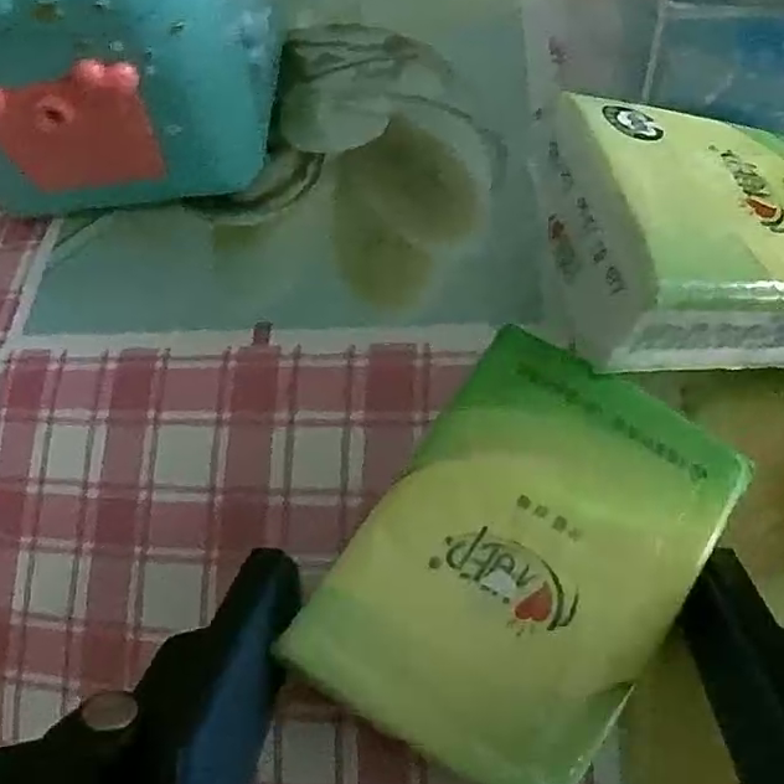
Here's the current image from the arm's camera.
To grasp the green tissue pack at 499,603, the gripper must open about 44 mm.
